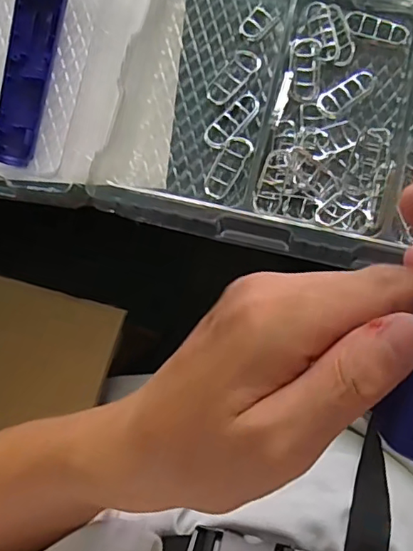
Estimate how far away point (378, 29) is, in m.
0.44
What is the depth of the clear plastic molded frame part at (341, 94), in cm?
42.8
